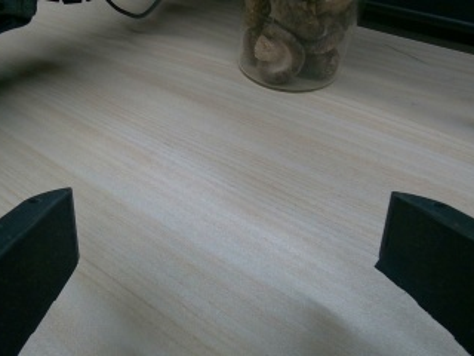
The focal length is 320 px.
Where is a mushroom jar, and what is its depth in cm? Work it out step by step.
Pixel: (296, 31)
Endpoints: (242, 45), (345, 45)
Apparent size = 345 - 242 = 103 px
Actual size ≈ 5.6 cm
Depth = focal length × actual size / apparent size = 320 × 5.6 / 103 = 17.4 cm
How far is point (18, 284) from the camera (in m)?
0.061
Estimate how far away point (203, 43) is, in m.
0.223
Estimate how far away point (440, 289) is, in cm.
7.1
